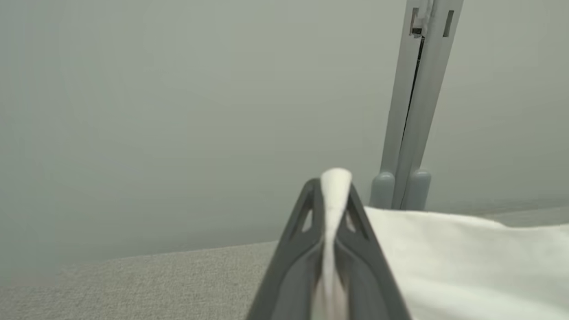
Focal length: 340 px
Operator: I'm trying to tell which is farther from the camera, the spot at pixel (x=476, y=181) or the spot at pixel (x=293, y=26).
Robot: The spot at pixel (x=476, y=181) is deeper.
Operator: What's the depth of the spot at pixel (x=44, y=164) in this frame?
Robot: 521 millimetres, roughly.
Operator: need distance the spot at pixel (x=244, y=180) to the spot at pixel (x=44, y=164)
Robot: I'd say 293 millimetres.
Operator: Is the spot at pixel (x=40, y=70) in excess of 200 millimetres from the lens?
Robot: yes
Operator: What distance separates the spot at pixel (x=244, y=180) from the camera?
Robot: It's about 543 millimetres away.
